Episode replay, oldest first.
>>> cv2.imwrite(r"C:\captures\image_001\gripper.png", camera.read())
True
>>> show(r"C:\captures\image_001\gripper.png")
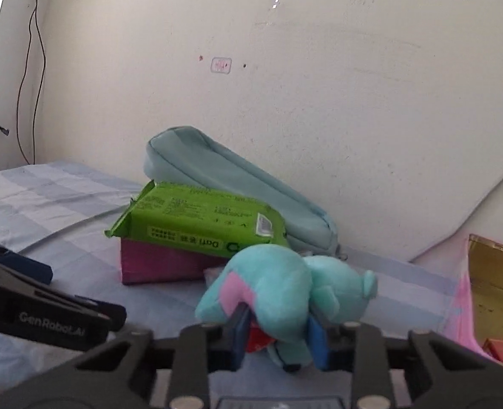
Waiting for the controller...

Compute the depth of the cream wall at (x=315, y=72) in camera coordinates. 38.5 centimeters
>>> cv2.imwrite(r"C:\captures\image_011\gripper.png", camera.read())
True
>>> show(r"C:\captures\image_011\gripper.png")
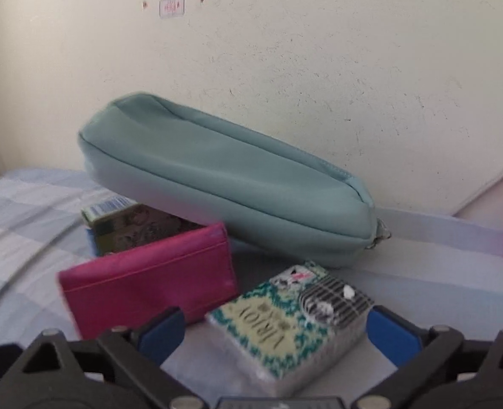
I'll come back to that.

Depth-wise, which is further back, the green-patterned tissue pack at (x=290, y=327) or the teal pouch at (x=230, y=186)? The teal pouch
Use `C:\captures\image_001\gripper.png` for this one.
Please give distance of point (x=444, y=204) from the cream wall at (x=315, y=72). 23.9 centimeters
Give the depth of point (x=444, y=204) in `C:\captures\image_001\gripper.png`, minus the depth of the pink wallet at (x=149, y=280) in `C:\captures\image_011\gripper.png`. 19.4 centimeters
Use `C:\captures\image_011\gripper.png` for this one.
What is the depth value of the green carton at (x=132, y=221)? 23.2 centimeters
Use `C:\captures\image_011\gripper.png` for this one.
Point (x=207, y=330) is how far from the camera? 16.7 centimeters
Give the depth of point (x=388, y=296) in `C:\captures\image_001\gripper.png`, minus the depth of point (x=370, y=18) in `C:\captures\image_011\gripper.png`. 4.1 centimeters
